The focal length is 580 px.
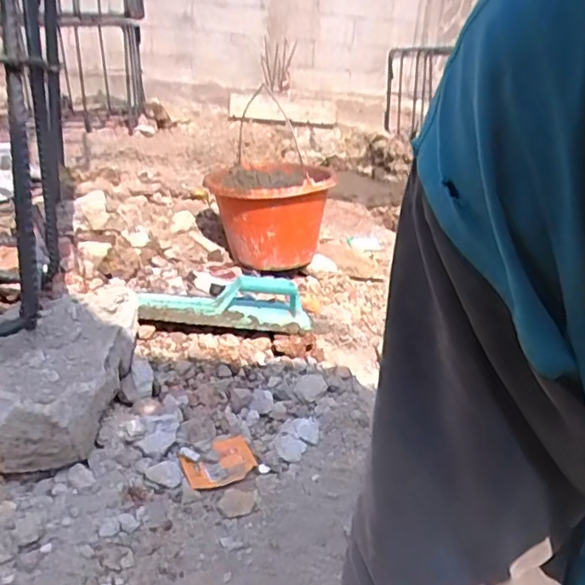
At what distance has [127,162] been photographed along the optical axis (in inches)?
81.26

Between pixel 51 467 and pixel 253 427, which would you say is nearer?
pixel 51 467

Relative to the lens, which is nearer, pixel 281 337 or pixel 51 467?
pixel 51 467

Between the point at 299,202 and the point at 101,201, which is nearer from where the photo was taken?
the point at 299,202

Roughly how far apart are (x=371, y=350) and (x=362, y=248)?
1.365 ft

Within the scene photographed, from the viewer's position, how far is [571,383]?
0.20 metres

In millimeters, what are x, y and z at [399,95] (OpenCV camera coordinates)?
(487, -899, 2670)

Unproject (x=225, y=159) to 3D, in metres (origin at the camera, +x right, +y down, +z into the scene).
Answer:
(-0.259, -0.517, 2.272)

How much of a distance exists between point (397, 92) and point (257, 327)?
6.981 feet

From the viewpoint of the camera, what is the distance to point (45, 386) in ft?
1.86

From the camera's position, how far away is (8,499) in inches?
22.03

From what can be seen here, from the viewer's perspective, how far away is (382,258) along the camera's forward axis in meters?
1.32

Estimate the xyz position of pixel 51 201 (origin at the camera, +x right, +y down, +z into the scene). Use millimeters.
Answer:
(-438, -165, 1063)

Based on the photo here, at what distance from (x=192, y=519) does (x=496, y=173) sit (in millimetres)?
508

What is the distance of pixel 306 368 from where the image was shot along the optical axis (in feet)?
2.69

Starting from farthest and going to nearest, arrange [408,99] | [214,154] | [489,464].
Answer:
[408,99] → [214,154] → [489,464]

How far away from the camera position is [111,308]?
682 millimetres

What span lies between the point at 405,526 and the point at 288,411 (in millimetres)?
486

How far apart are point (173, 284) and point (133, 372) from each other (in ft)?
0.81

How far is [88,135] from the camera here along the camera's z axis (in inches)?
83.43

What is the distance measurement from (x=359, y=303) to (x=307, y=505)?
0.49 m

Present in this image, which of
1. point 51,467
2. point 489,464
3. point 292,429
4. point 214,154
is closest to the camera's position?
point 489,464

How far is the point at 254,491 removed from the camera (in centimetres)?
63.4
